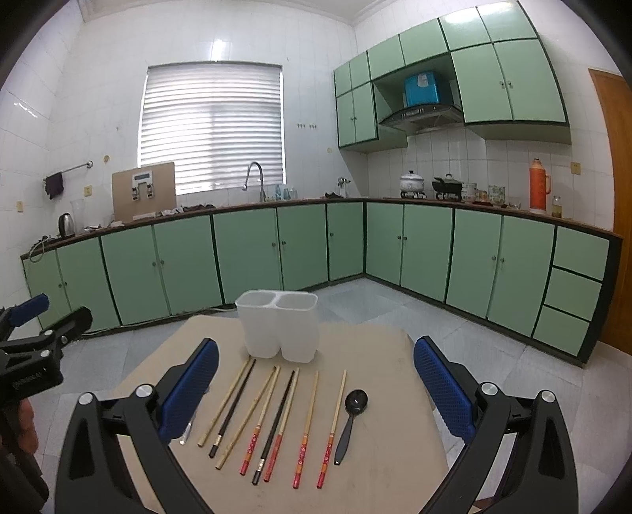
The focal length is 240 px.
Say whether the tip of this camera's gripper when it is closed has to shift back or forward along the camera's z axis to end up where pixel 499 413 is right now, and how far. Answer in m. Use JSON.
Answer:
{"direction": "back", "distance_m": 0.077}

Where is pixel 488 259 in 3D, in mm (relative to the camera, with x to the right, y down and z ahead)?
(1095, -57, 1253)

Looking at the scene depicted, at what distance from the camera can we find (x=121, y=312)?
135.6 cm

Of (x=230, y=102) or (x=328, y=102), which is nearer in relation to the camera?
(x=230, y=102)

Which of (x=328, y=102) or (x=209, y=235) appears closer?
(x=209, y=235)

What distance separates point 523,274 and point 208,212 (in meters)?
2.092

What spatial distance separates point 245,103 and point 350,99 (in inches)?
44.00

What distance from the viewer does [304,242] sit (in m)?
1.980

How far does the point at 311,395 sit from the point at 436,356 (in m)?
0.320

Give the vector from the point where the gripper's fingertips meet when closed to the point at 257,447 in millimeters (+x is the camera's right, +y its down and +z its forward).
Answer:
(-81, 207, 130)

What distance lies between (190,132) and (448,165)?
2.408m

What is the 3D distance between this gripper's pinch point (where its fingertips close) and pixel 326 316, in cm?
158.7

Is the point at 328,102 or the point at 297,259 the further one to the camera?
the point at 328,102

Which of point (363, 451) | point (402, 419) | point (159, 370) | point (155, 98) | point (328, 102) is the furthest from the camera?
point (328, 102)

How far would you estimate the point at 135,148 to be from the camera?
1.516 m

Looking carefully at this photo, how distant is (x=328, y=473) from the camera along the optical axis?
0.718 feet

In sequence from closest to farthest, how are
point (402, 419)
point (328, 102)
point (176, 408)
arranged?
point (176, 408) → point (402, 419) → point (328, 102)

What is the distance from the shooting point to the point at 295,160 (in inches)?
92.33

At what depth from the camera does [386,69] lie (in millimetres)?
1608

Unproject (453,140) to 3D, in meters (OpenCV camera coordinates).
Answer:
(1.263, -1.179, 1.730)

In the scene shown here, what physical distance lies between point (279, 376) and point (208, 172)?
6.906ft

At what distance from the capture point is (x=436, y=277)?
1657 mm

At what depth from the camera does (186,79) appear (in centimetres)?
155.3

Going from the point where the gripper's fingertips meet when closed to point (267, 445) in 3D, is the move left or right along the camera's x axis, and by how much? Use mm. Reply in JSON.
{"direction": "left", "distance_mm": 66}

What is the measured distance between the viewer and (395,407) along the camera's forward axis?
0.321 m

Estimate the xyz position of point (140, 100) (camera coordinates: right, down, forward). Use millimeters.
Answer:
(-1633, -1562, 1378)

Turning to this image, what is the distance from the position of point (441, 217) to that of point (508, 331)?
0.925m
